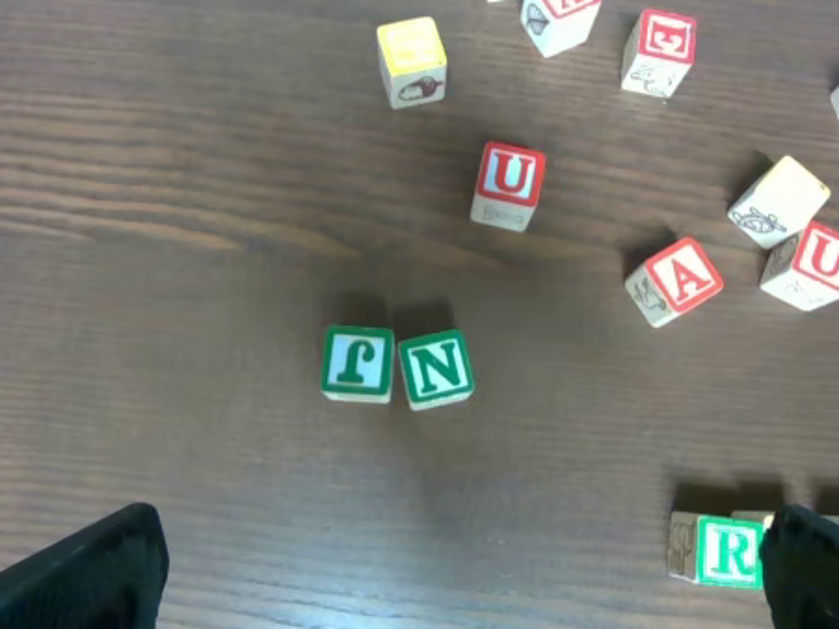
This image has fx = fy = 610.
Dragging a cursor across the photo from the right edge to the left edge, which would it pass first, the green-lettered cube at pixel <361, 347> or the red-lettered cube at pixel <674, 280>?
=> The red-lettered cube.
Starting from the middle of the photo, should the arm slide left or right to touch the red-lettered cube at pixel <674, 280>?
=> Right.
